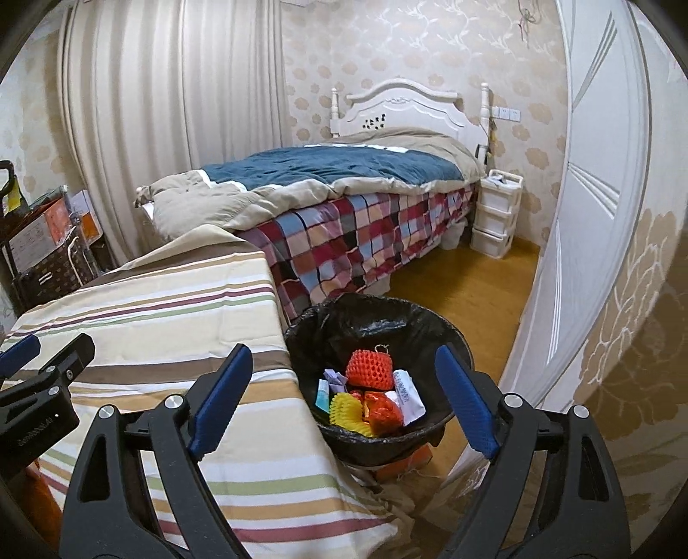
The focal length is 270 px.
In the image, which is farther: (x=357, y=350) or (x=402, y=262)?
(x=402, y=262)

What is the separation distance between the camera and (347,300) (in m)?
0.444

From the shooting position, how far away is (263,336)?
28.0 centimetres

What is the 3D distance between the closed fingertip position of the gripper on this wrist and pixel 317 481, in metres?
0.115

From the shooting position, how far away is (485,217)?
5.242ft

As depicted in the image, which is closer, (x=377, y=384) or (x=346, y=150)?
(x=377, y=384)

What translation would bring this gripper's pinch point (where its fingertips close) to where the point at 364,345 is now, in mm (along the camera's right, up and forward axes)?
(32, -80, 314)

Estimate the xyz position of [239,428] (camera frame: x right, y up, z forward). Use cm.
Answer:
(-8.8, -12.7, 18.4)

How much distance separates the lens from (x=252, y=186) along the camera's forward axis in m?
0.754

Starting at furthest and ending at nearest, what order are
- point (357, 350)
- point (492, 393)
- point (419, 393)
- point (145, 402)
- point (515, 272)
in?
point (515, 272) → point (357, 350) → point (419, 393) → point (145, 402) → point (492, 393)

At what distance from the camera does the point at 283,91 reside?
6.835 feet

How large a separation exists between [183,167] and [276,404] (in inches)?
82.76

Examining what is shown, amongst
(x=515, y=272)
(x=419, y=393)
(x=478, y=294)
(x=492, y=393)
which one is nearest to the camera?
(x=492, y=393)

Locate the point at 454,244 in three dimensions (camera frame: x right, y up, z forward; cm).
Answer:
(75.4, 22.6, 171.9)

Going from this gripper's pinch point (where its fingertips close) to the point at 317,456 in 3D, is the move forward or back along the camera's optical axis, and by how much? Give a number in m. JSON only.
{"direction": "forward", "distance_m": 0.040}

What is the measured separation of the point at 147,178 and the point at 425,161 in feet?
6.281

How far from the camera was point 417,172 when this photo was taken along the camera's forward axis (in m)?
1.057

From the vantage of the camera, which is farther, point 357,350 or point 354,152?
point 354,152

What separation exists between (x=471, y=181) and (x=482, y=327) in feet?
2.929

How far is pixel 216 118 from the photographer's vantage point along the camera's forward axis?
5.644 ft

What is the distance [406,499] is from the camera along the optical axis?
51.4 centimetres

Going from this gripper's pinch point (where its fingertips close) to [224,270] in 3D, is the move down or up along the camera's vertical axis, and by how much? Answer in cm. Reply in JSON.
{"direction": "up", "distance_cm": 4.9}

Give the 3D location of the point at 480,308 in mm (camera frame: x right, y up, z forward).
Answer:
(702, -159, 1251)

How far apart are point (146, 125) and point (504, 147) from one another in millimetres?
2652

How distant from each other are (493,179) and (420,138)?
58.6 centimetres

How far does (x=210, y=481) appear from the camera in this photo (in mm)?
139

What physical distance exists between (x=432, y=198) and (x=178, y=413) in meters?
1.307
